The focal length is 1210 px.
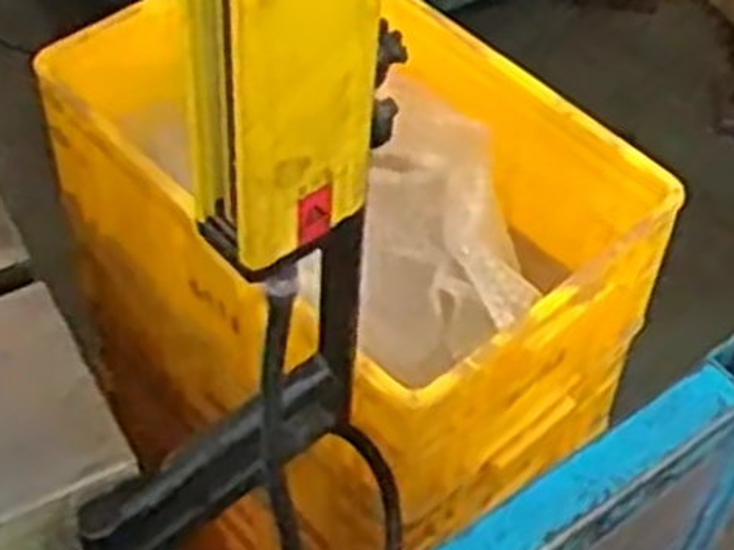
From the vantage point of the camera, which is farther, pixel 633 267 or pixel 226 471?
pixel 633 267

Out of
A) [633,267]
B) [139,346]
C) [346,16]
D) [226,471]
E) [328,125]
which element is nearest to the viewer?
[346,16]

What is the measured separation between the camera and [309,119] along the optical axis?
1.652ft

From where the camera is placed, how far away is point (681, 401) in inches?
28.95

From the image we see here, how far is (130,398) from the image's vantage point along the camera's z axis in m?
1.42

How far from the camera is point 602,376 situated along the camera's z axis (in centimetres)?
112.3

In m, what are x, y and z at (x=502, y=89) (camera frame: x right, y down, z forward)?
(0.123, -0.168, 1.083)

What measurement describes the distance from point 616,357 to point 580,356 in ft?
0.25

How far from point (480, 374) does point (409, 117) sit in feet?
0.97

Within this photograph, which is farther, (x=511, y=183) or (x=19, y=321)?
(x=511, y=183)

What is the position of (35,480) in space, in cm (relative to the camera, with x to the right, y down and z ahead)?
(-19.8, 12.3, 73.8)

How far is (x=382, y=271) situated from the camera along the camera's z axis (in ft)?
3.87

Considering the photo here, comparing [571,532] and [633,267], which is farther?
[633,267]

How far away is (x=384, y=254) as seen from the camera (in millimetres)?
1175

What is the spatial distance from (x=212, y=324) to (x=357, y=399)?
29.5 centimetres

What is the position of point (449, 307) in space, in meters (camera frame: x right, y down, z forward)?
(0.071, 0.028, 1.030)

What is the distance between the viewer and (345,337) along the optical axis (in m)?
0.80

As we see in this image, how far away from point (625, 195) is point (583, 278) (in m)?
0.15

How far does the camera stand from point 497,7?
9.385 ft

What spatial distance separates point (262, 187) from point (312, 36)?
0.08m

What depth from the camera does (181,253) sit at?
1095mm

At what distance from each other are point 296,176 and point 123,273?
761 mm

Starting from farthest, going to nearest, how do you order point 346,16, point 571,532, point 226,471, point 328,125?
point 226,471, point 571,532, point 328,125, point 346,16
